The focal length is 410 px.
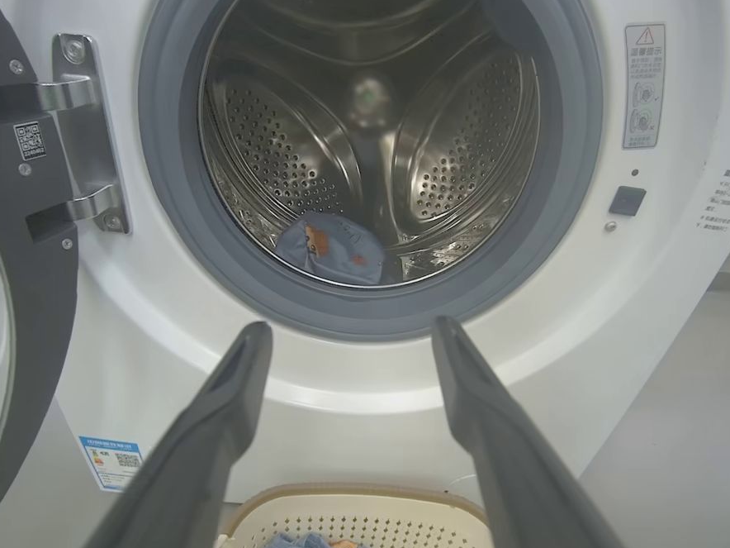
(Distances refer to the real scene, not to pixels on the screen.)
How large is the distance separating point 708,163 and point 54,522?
0.75 m

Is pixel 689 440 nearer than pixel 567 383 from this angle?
No

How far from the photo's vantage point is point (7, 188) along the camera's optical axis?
21.6 cm

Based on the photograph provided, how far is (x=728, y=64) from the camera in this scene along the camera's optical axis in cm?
23.9

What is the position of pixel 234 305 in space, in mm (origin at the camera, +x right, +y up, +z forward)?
(-116, -28, 361)

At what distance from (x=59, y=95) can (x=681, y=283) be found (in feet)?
1.54

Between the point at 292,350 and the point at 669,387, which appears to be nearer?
the point at 292,350

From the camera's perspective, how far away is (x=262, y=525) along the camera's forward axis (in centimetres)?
41.0

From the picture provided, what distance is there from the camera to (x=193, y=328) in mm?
371

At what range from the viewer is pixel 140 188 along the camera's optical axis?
30.1 centimetres

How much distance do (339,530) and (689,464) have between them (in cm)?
59.1

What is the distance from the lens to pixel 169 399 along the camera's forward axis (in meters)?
0.40

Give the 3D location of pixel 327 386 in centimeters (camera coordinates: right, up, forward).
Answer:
(-3.8, -11.3, 41.0)

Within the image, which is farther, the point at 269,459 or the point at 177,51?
the point at 269,459

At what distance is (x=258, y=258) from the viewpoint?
15.52 inches

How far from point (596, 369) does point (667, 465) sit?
0.44 metres

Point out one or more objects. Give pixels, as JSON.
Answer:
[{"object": "steel drum", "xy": [372, 127]}]

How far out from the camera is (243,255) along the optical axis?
0.37 m
